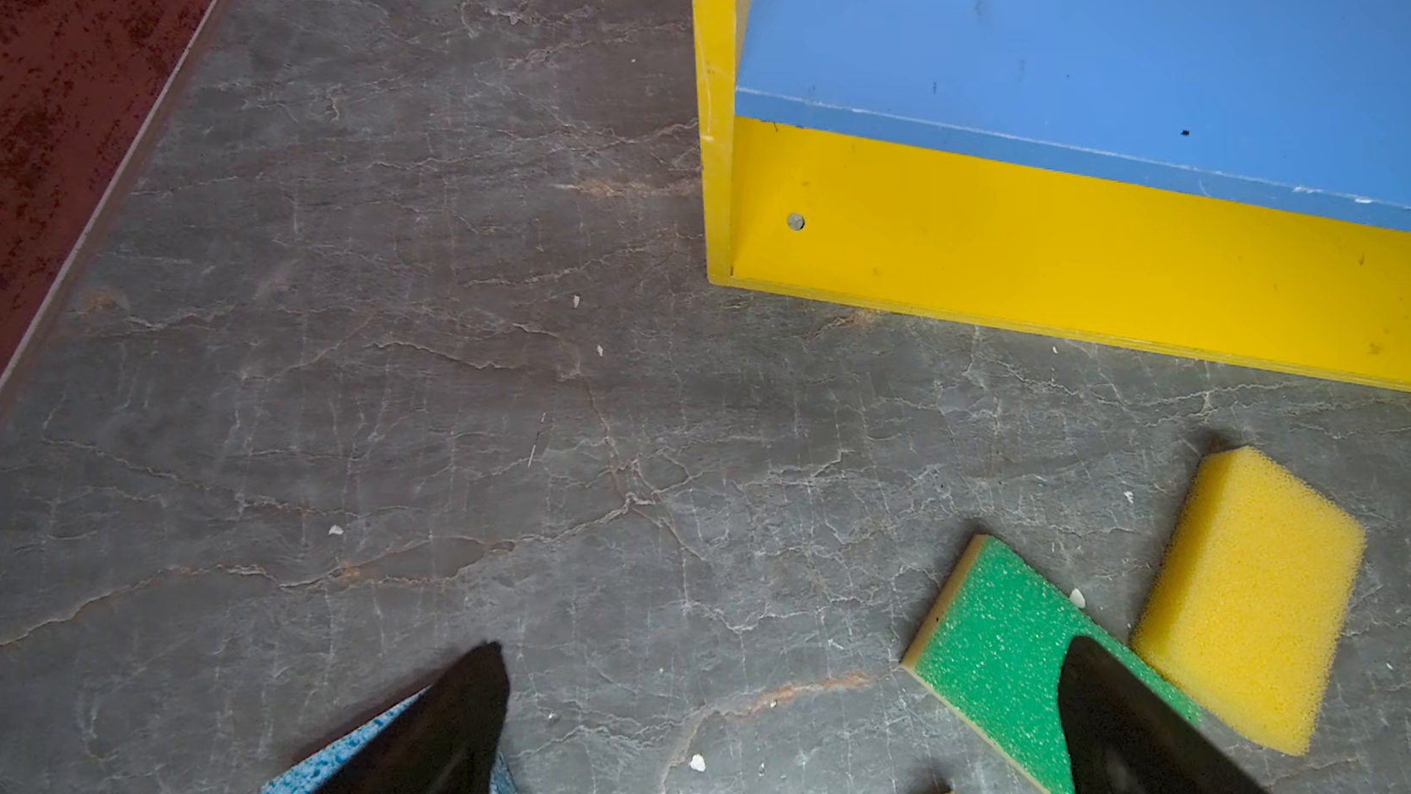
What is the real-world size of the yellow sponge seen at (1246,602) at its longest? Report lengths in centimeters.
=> About 11.4 cm
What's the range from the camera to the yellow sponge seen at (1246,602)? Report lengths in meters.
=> About 0.265 m
